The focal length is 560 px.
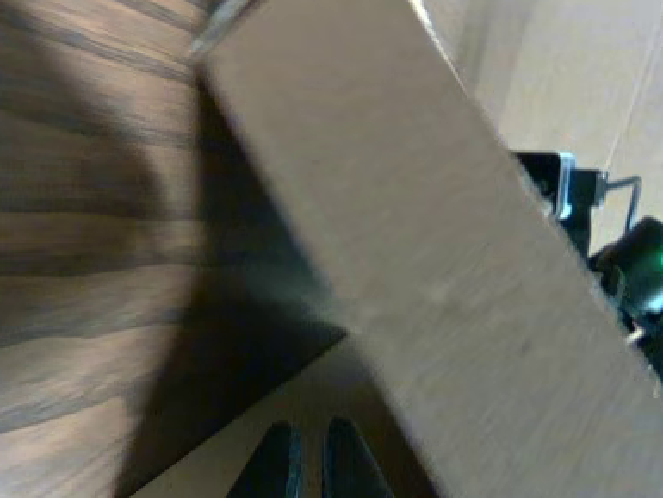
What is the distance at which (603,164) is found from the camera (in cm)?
81.9

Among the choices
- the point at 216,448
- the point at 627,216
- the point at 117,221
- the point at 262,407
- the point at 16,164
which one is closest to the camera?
the point at 16,164

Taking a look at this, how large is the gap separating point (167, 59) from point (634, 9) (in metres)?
0.875

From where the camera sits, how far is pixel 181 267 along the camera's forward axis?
4.87 inches

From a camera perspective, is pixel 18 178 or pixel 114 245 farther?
pixel 114 245

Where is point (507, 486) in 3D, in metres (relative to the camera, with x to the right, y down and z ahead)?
(0.029, 0.039, 0.093)

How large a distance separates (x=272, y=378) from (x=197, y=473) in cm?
6.1

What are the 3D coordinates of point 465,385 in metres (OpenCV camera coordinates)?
(0.022, 0.022, 0.092)

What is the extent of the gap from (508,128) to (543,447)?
2.762ft

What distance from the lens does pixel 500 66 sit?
66.0 cm

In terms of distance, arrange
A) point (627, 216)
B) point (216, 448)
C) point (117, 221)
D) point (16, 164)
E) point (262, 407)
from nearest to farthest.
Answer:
point (16, 164) < point (117, 221) < point (216, 448) < point (262, 407) < point (627, 216)

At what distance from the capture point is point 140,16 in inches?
3.56

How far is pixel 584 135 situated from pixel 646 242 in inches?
19.78

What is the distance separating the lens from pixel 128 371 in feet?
0.376

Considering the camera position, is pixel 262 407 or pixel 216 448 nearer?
pixel 216 448

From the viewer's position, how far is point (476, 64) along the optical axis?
1.585ft

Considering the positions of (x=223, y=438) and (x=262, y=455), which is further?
(x=223, y=438)

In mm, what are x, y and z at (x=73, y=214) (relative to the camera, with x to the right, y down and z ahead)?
(-42, -6, 88)

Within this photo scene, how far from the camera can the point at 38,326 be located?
88 mm

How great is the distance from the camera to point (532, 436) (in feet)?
0.301

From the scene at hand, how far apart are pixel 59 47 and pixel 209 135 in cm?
4.5

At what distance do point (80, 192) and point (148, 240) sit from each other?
0.076ft

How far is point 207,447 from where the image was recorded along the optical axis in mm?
155
